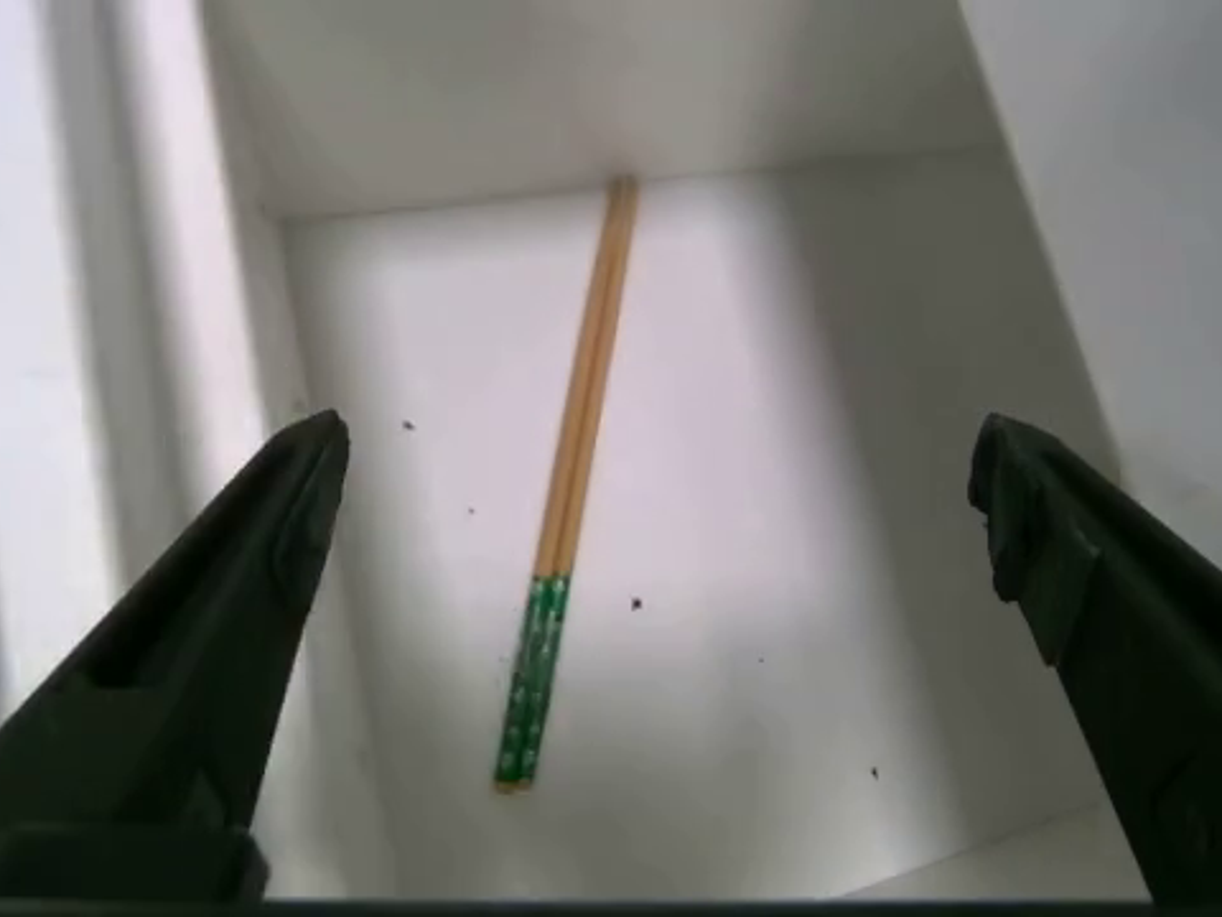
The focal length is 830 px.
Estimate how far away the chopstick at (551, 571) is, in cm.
30.2
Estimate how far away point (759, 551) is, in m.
0.305
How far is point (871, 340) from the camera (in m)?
0.326
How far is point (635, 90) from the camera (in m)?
0.271
